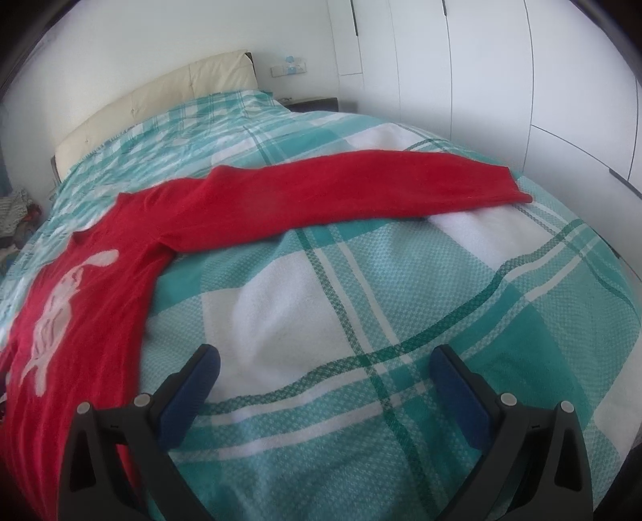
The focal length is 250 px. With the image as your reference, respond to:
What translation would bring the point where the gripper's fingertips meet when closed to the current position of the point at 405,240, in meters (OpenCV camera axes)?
(0.052, -0.059, 0.021)

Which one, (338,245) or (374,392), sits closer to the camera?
(374,392)

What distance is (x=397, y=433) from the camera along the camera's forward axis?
0.081 meters

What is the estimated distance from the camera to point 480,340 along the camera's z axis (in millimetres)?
96

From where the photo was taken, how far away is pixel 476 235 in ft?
0.454

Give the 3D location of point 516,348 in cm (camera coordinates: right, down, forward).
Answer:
(9.0, 3.4, 8.5)

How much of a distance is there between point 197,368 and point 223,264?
0.308 ft

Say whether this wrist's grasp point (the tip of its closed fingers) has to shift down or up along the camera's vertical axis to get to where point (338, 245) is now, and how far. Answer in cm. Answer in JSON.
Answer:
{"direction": "up", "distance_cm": 5.5}

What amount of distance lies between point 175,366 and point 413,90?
4.351 ft

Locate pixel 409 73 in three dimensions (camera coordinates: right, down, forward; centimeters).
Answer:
(41.8, -98.5, 83.6)

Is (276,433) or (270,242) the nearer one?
(276,433)

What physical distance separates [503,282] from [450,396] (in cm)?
7.4

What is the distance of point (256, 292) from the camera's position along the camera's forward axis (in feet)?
0.448

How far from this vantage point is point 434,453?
71mm

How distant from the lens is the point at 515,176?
17.6 centimetres

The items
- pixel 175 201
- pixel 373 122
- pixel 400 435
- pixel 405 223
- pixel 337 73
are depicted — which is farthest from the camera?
pixel 337 73

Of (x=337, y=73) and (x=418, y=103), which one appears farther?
(x=337, y=73)

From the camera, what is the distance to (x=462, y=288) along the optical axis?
11.8cm

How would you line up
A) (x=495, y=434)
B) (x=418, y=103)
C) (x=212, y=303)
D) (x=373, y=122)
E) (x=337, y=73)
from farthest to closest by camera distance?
(x=337, y=73) → (x=418, y=103) → (x=373, y=122) → (x=212, y=303) → (x=495, y=434)

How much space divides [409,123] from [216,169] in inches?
46.75

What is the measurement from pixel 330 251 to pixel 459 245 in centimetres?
8.3

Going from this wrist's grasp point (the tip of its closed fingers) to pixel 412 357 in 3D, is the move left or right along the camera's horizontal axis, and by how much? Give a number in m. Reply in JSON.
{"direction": "right", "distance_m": 0.040}

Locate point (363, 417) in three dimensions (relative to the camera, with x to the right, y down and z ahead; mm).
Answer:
(17, 57, 87)

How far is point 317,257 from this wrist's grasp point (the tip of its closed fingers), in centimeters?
5.3

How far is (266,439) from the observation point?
0.264ft

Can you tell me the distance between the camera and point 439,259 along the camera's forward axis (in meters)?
0.135

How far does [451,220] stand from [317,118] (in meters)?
0.356
